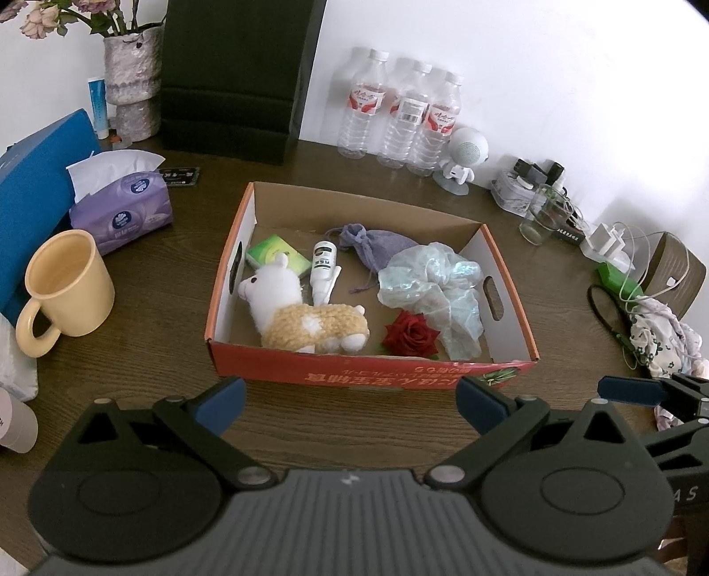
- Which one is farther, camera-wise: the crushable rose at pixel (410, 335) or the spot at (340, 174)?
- The spot at (340, 174).
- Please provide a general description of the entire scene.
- An open cardboard box holding a plush animal and several other small items rests on a dark wooden table. Various household objects surround it along a white wall, and black robotic grippers extend into view from the bottom and right edges.
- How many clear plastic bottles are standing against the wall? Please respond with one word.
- Three
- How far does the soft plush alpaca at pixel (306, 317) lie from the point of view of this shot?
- 296 mm.
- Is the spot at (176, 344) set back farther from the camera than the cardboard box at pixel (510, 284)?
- No.
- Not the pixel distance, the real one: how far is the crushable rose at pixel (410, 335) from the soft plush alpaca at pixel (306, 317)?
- 117 mm.
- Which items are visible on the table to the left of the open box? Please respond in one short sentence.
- A mug, a pack of tissues and a vase of flowers are among the items visible there.
